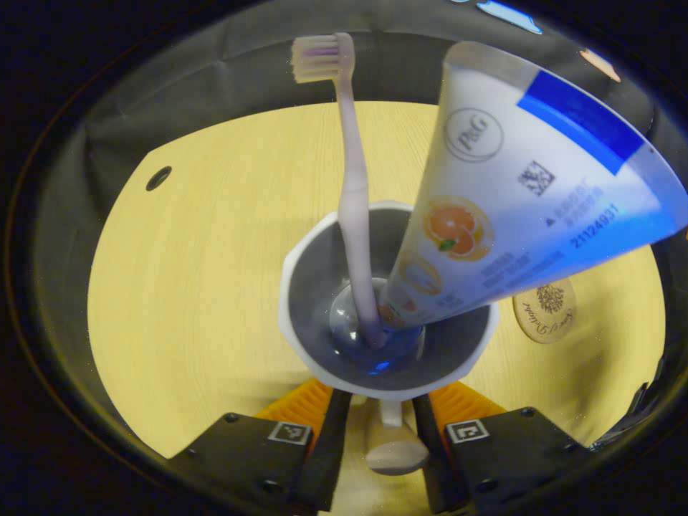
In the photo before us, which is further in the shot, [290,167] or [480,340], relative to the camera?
[290,167]

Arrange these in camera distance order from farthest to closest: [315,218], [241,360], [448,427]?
[315,218], [241,360], [448,427]

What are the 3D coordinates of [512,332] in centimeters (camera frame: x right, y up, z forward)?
(15.0, -7.7, 15.7)

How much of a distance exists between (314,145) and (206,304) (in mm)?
248

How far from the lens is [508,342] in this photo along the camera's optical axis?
153 millimetres

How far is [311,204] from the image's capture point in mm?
224

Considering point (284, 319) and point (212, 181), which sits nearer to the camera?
point (284, 319)

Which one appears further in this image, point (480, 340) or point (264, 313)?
point (264, 313)

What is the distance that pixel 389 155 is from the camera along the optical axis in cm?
24.9

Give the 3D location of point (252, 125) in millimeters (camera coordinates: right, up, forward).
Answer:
(-170, 263, 317)

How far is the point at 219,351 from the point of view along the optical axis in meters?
0.165

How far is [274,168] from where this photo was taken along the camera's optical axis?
0.253m

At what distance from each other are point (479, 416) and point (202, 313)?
0.225 meters

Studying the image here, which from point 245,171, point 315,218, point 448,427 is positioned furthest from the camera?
point 245,171

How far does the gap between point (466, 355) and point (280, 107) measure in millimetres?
562

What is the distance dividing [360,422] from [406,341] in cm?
8.8

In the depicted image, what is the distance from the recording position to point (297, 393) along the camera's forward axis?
3.98 inches

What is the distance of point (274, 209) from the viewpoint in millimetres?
224

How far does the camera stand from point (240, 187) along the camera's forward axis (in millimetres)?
245

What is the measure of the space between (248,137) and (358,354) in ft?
1.217

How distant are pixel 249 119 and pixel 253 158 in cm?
16.6

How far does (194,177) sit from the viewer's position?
0.268 m

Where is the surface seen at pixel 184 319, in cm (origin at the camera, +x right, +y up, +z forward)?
(-16.0, -6.6, 17.9)
